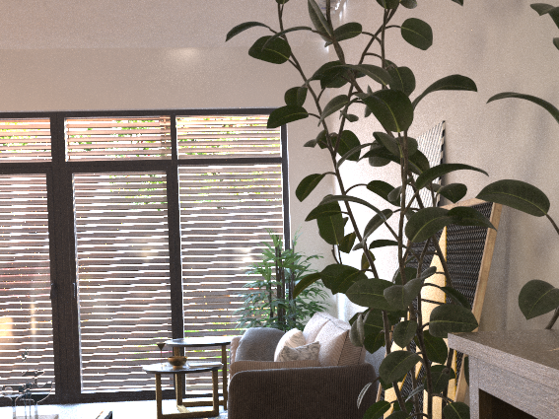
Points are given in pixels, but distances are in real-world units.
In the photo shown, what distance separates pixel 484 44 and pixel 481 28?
0.27 ft

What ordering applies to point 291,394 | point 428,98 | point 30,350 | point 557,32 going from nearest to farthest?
point 557,32
point 428,98
point 291,394
point 30,350

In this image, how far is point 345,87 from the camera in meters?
7.73

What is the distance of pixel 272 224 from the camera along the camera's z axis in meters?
8.99

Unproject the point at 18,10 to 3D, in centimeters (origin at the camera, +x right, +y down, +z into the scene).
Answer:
(-207, -157, 719)

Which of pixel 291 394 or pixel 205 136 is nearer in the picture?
pixel 291 394

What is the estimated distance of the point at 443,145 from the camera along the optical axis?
419cm

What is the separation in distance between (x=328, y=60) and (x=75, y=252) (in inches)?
125

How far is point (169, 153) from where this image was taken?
8.98m

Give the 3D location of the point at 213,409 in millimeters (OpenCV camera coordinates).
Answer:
(-594, 1791, 7718)

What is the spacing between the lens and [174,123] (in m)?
8.92

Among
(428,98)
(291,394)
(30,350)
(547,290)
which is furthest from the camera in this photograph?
(30,350)

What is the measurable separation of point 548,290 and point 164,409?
21.1 ft

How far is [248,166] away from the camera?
9007 mm

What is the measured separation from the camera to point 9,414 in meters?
6.32

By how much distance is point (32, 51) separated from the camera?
878 cm

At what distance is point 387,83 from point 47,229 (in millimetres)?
6942

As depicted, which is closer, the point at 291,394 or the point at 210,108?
the point at 291,394

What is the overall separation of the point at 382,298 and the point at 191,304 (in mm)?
6595

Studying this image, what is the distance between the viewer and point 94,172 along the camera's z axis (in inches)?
348

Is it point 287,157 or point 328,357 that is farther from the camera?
point 287,157

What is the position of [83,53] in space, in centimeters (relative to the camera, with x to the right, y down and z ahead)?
(-192, -151, 881)

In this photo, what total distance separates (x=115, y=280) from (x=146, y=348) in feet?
2.48
